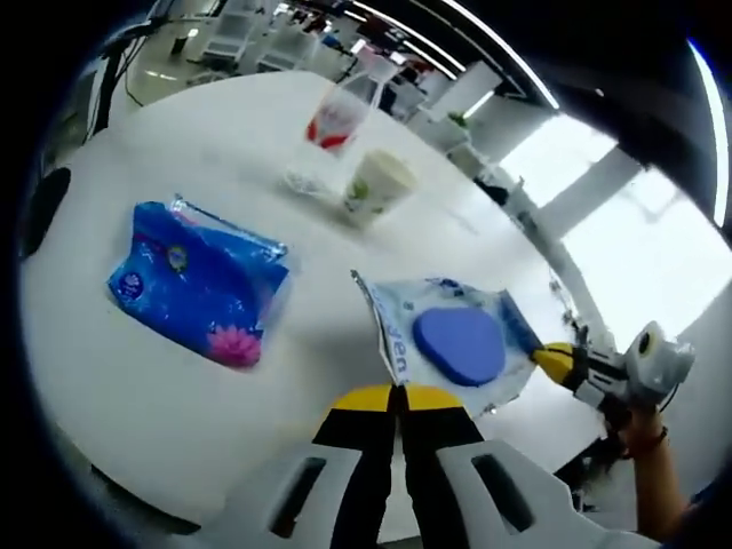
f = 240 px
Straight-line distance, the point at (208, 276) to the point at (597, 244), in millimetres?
2958
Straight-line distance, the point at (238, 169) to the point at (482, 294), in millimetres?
306
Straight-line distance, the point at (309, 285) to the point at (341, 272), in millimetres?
41
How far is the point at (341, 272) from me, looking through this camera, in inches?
9.2
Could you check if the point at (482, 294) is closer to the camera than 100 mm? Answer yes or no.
no
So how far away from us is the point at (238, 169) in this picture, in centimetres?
21.4
